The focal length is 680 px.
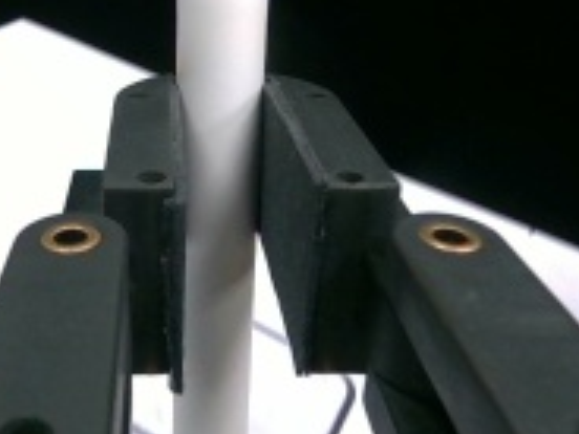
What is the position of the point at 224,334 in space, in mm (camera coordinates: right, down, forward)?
(-10, 18, 105)

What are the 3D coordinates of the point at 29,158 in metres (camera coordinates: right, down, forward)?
(-0.137, -0.030, 0.344)

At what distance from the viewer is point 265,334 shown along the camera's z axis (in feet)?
0.98

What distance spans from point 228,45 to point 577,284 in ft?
1.15

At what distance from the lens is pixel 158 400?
25.6cm

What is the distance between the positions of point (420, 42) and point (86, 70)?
0.825 feet

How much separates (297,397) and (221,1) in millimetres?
211

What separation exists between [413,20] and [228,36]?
0.46m

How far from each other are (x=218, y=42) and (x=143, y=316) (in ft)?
0.13

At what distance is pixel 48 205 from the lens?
12.61 inches

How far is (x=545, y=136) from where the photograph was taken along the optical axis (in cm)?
51.6

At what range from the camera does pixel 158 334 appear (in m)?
0.08

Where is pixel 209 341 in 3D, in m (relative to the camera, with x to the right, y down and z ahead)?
(-0.012, 0.019, 0.105)

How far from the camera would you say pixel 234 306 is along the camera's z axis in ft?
0.34

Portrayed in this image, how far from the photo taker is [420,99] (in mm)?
546

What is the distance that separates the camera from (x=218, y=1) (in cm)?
9.1

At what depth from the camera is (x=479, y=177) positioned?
1.801ft

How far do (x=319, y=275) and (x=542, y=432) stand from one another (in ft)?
0.11
